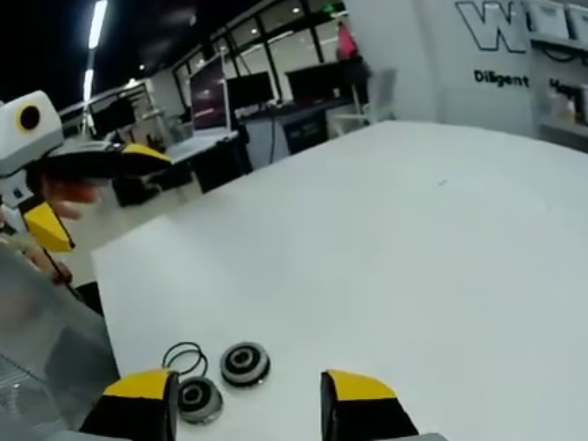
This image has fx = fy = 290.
Estimate the camera's range to the wheels located at column 199, row 399.
1) 0.09 m
2) 0.19 m
2)
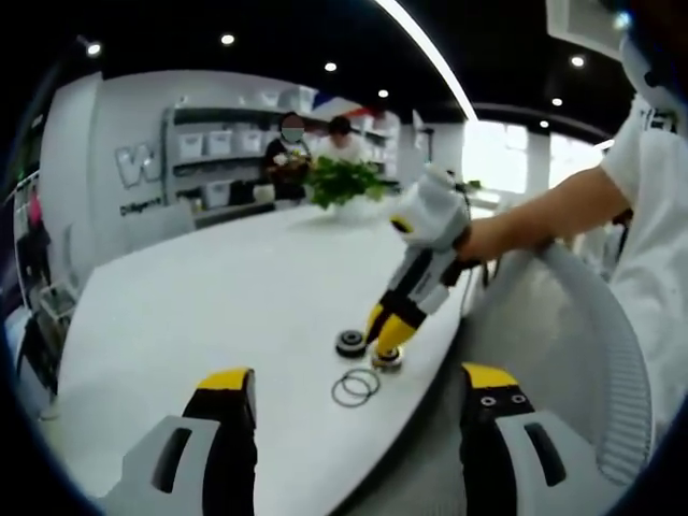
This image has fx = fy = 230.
Estimate the camera's range to the spot at pixel column 435, row 104.
1) 3.84 m
2) 2.12 m
1)
